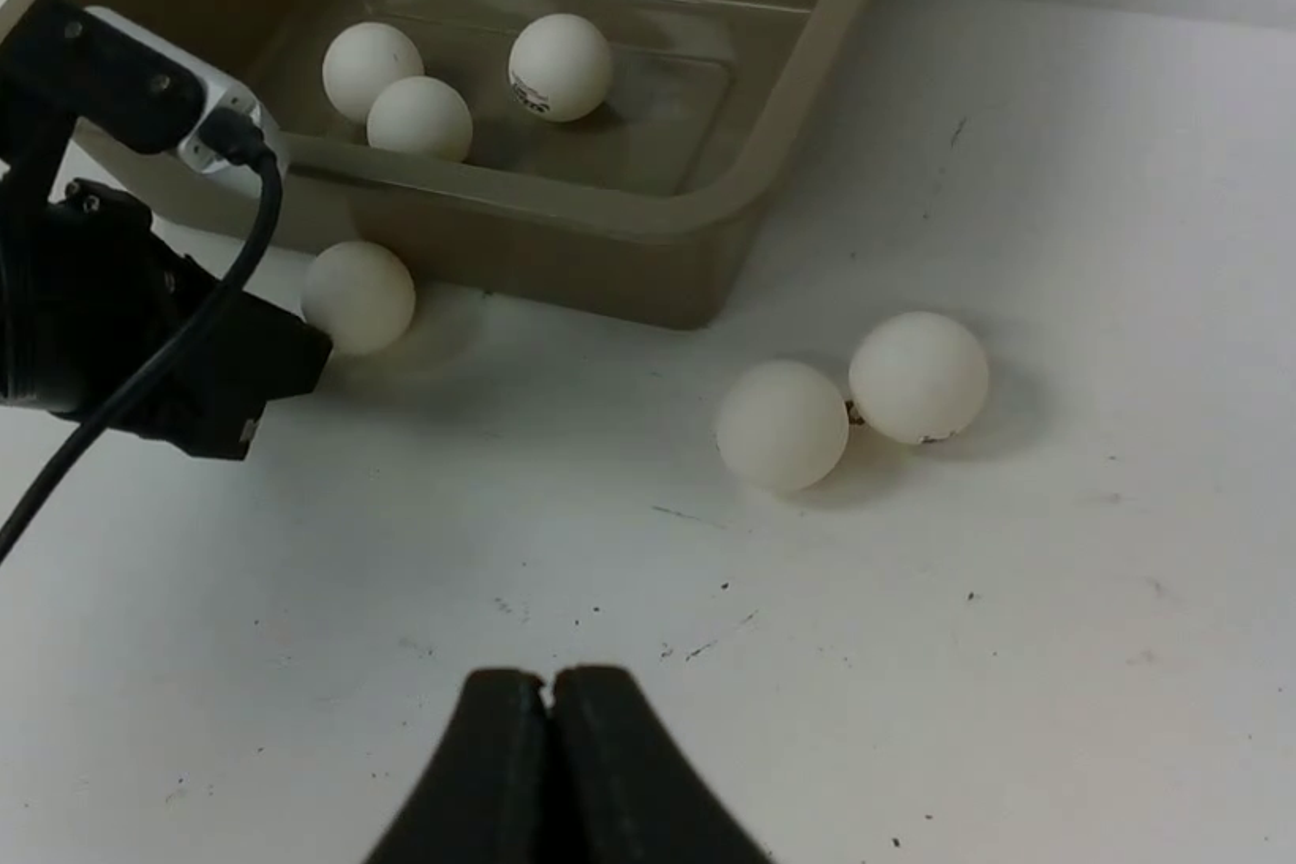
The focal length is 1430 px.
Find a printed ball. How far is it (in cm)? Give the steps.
Position in the image: (558, 65)
Edge pixels: (561, 13), (561, 122)
Apparent size = 122 - 13 = 109 px
Actual size ≈ 4.0 cm
Distance = focal length · actual size / apparent size = 1430 · 4.0 / 109 = 52.5 cm
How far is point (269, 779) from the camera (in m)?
0.430
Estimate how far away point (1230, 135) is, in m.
0.495
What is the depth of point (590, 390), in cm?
48.9
